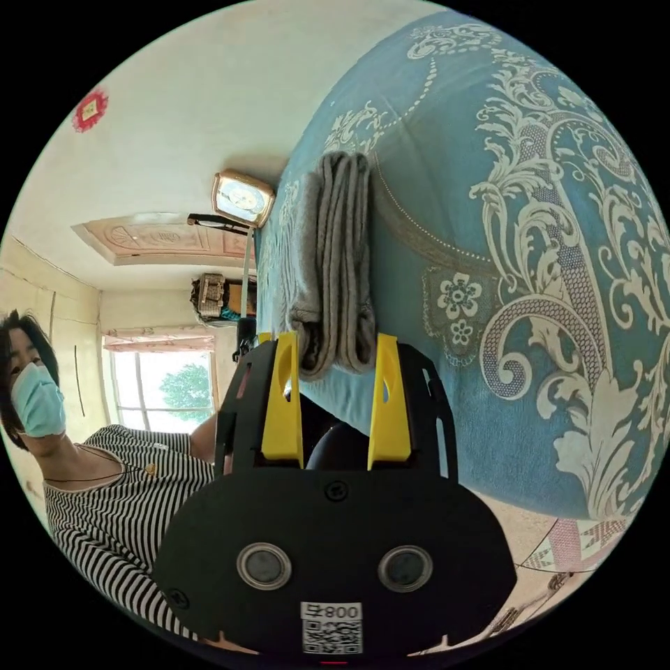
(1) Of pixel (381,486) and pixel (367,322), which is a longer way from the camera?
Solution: Pixel (367,322) is the more distant one.
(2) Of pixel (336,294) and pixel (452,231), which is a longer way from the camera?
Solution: Pixel (336,294) is the more distant one.
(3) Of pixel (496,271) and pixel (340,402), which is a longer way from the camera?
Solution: Pixel (340,402) is the more distant one.
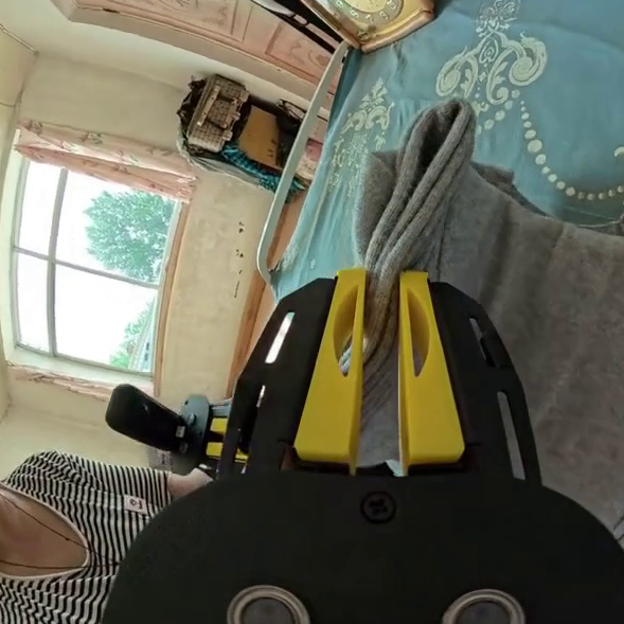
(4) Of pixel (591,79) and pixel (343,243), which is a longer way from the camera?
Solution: Pixel (343,243) is the more distant one.
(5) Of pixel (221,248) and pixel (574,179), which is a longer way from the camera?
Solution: Pixel (221,248) is the more distant one.
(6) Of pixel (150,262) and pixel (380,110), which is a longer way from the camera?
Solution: Pixel (150,262) is the more distant one.
